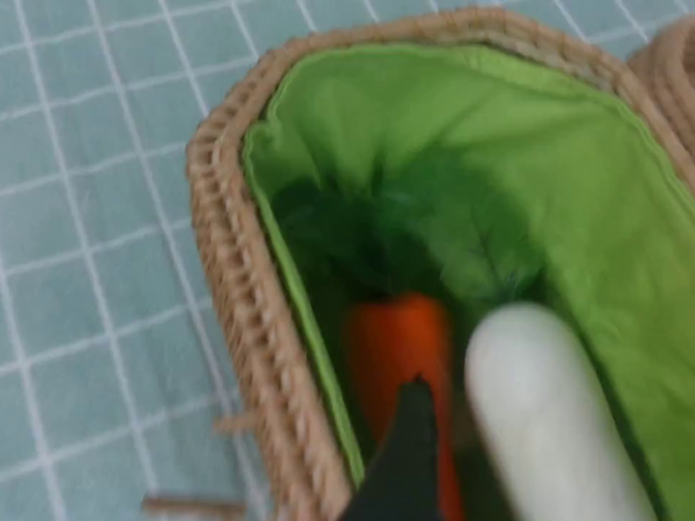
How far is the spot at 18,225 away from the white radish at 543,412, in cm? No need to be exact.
approximately 27cm
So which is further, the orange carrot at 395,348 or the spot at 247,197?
the orange carrot at 395,348
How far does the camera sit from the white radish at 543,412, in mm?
approximately 235mm
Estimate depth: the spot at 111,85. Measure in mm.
approximately 388mm
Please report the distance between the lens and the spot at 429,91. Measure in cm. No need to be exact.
approximately 26cm
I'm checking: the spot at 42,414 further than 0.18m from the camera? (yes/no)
yes
